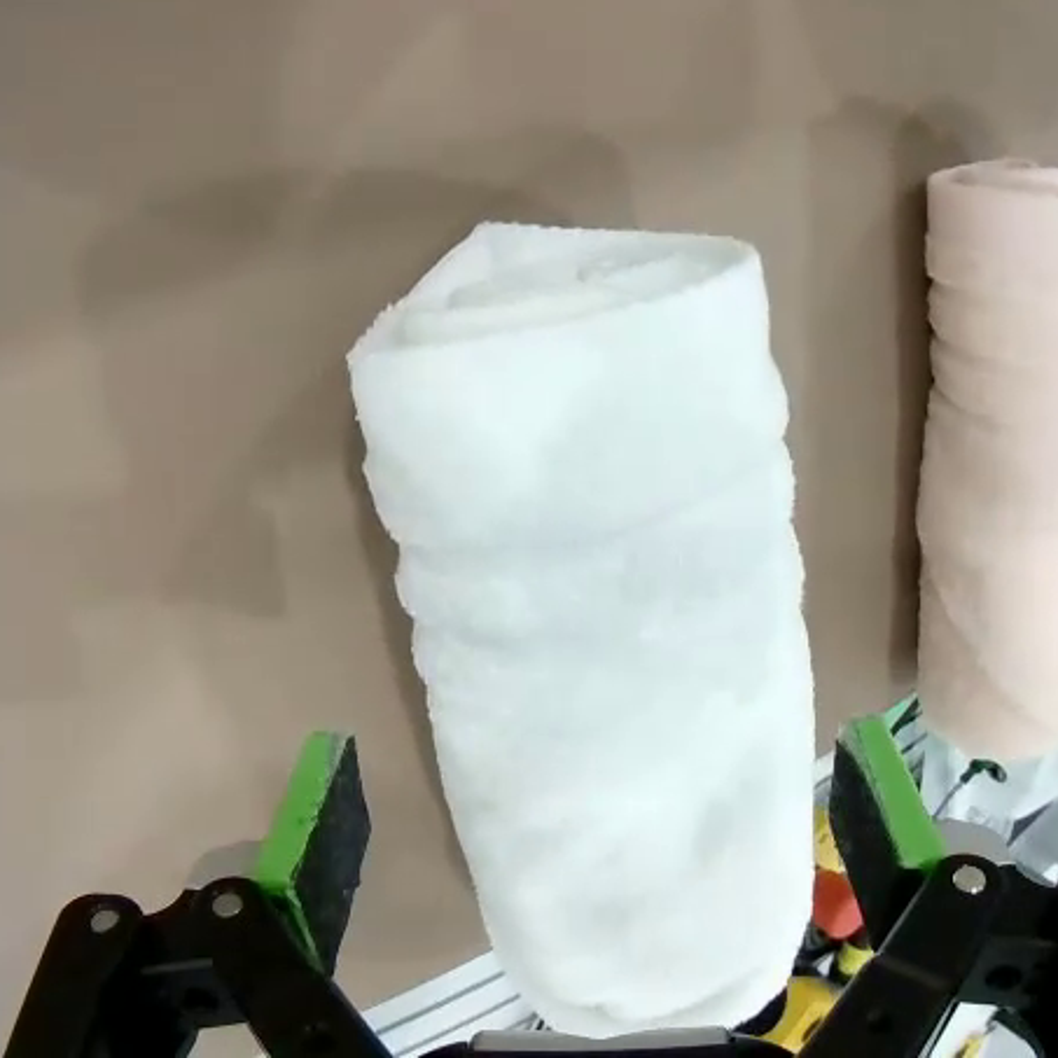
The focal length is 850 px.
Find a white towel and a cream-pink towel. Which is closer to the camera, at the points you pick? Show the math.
White towel: at (599, 708), depth ≈ 16.0 cm
Cream-pink towel: at (1031, 451), depth ≈ 24.5 cm
Comparison: 16.0 < 24.5
Answer: white towel
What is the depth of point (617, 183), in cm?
20.4
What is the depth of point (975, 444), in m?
0.260
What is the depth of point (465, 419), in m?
0.135
